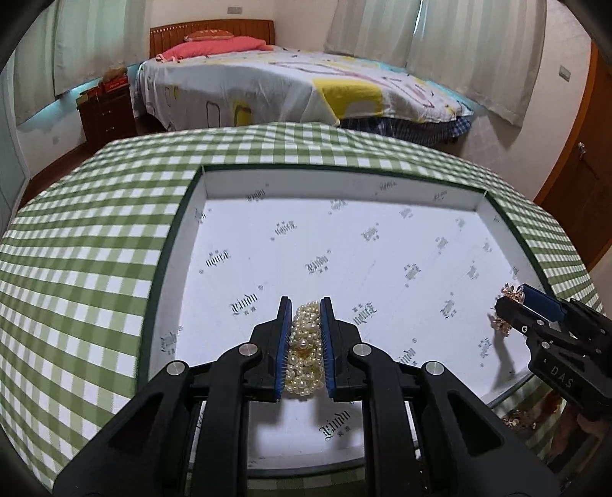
- depth of the surface at (x=389, y=60): 124 cm.
- depth of the open box at (x=180, y=214): 15 cm.
- depth of the surface at (x=419, y=237): 20 cm.
- depth of the surface at (x=202, y=354): 12 cm.
- depth of the surface at (x=135, y=278): 14 cm.
- depth of the surface at (x=180, y=267): 14 cm.
- viewer distance to the surface at (x=121, y=342): 11 cm.
